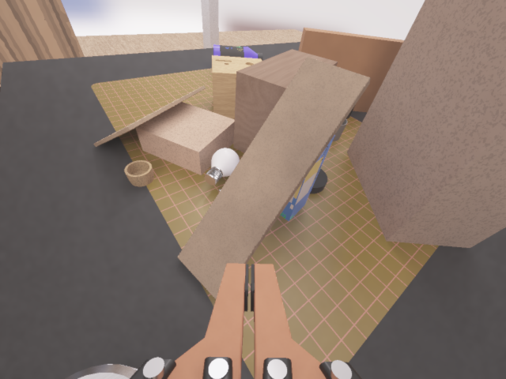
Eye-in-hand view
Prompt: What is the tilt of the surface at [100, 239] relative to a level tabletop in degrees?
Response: approximately 0 deg

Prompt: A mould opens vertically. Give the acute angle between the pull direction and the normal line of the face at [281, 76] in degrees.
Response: approximately 0 deg

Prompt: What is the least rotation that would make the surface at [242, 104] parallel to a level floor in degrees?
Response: approximately 90 deg

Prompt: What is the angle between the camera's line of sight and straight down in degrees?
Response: approximately 44 deg

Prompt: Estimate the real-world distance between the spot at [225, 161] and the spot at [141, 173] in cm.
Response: approximately 11 centimetres

